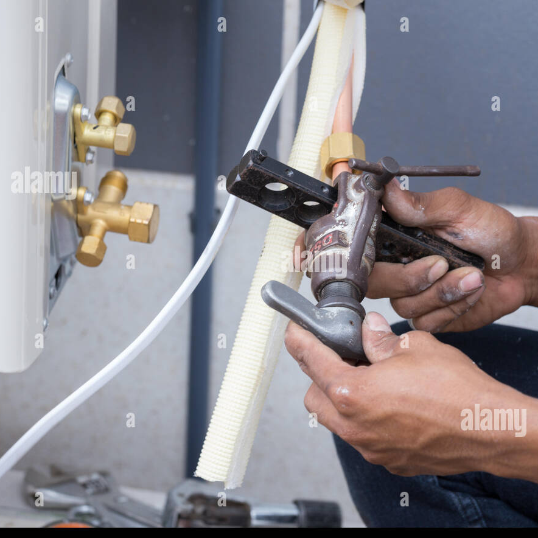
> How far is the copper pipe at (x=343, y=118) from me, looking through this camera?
The copper pipe at (x=343, y=118) sits about 0.697m away.
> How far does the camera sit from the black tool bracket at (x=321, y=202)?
Roughly 0.639m.
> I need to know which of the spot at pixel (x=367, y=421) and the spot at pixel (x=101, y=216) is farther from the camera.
The spot at pixel (x=101, y=216) is more distant.
